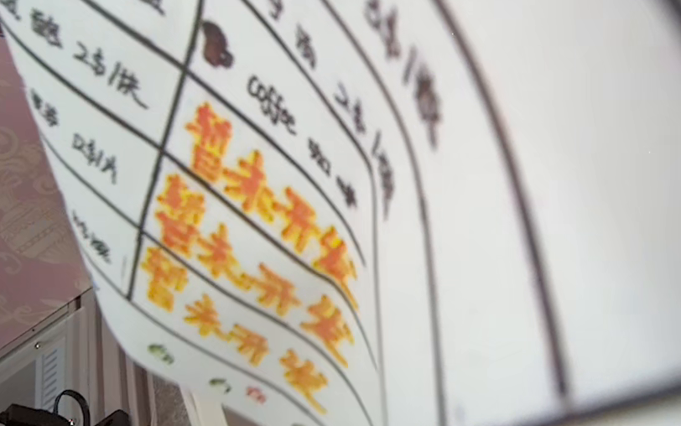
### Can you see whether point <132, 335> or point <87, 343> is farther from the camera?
point <87, 343>

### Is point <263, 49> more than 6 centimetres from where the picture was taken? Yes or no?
yes

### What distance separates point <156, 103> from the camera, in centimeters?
13 centimetres

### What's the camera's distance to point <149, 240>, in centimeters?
15 centimetres

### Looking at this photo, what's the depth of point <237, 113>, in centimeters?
12 centimetres

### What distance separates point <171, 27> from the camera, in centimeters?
12 centimetres

